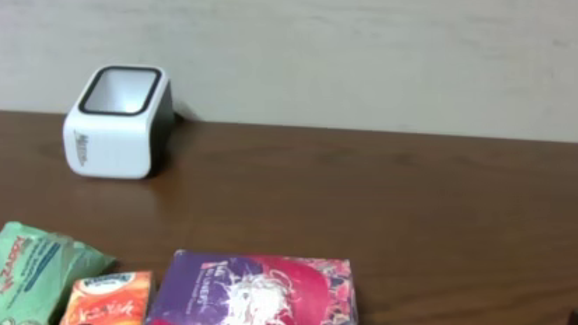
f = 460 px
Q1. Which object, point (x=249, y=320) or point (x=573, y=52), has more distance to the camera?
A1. Looking at point (x=249, y=320) and point (x=573, y=52), the one further back is point (x=573, y=52).

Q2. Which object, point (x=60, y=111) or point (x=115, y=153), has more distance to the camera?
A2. Looking at point (x=60, y=111) and point (x=115, y=153), the one further back is point (x=60, y=111).

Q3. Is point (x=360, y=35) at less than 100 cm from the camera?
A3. yes

